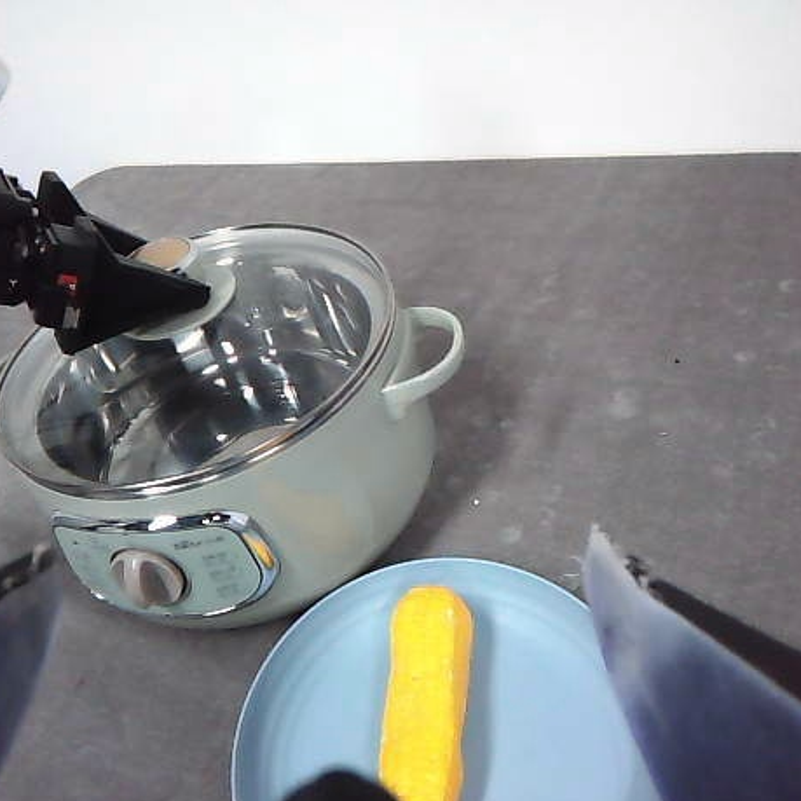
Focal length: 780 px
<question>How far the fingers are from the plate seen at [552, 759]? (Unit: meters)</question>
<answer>0.285 m</answer>
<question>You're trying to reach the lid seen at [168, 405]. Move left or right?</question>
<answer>Left</answer>
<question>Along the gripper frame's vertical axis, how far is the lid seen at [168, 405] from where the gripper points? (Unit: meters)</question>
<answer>Down 0.123 m</answer>
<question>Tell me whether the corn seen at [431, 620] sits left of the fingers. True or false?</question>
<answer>False</answer>
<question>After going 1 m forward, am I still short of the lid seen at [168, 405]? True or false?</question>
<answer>False</answer>
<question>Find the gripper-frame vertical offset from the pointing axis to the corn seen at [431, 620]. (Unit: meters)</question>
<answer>Down 0.164 m</answer>
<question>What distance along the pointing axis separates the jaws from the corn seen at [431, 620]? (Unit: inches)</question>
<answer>8.4 in</answer>
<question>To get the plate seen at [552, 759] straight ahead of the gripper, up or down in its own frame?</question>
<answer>Down</answer>
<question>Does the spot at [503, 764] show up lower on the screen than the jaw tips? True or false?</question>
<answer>True</answer>
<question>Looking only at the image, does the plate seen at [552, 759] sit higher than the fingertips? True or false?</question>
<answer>False</answer>
